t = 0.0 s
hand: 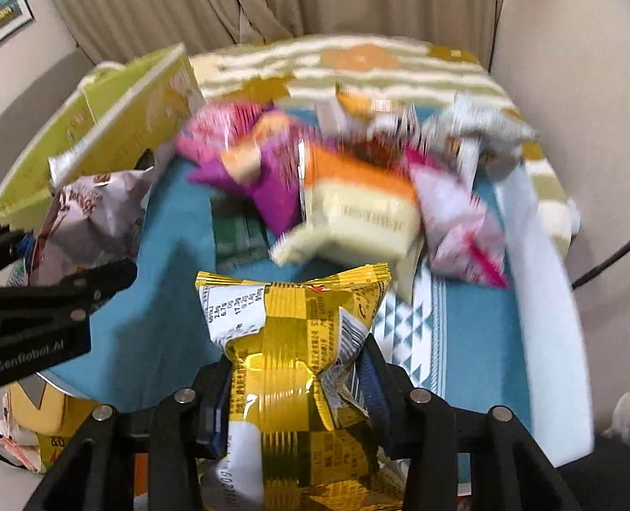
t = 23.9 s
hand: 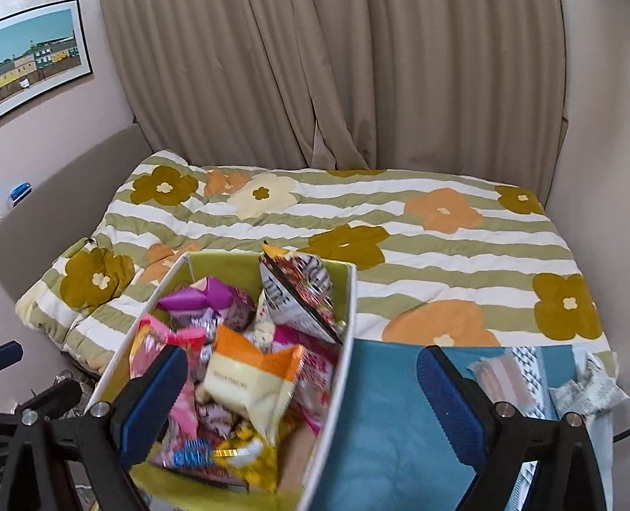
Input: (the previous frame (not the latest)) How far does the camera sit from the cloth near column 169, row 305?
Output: 225 millimetres.
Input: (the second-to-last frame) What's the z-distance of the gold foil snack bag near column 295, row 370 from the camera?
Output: 86 millimetres.
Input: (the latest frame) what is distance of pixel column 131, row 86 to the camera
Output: 1058 millimetres.
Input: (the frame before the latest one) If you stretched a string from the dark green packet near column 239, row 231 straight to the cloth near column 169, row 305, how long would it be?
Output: 92 millimetres.
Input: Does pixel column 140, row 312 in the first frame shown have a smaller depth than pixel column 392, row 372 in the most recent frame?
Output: Yes.
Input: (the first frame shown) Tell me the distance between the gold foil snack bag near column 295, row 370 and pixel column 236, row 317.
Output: 31 millimetres.
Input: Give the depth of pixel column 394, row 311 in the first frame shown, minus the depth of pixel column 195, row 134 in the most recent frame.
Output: -1076 millimetres.
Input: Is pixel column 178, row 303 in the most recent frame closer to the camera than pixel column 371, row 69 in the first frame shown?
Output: Yes.
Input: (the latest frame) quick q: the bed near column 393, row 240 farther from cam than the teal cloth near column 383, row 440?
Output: Yes.
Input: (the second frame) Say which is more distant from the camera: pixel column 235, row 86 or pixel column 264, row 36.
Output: Pixel column 235, row 86.
